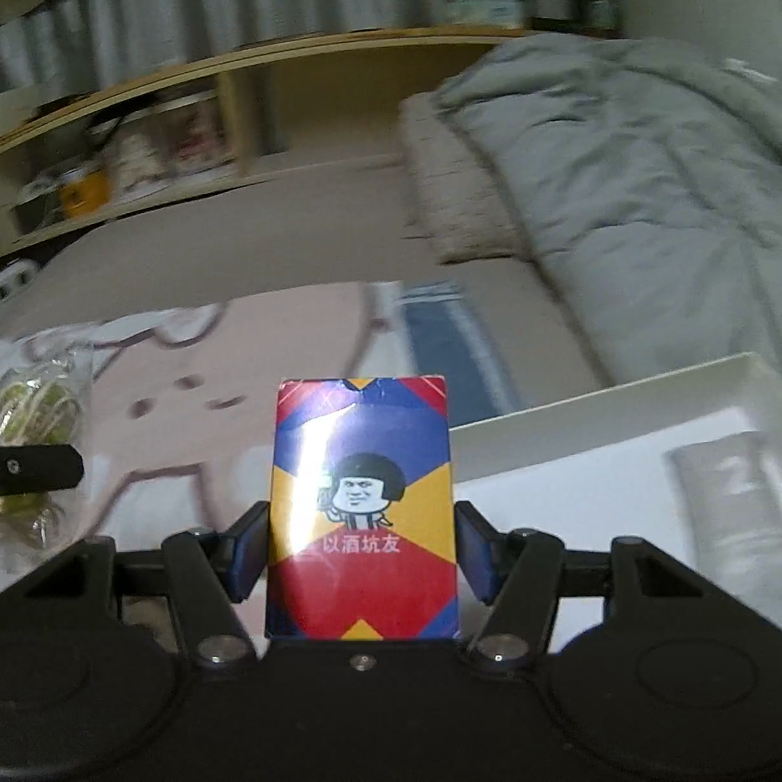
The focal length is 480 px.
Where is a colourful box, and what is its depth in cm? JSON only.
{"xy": [361, 557], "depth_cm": 12.4}
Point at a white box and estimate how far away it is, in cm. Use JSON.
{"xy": [579, 470], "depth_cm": 29.0}
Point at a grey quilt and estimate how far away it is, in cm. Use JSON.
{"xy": [689, 206], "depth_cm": 40.0}
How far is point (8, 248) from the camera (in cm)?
95.9
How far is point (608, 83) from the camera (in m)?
0.543
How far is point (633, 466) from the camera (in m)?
0.278
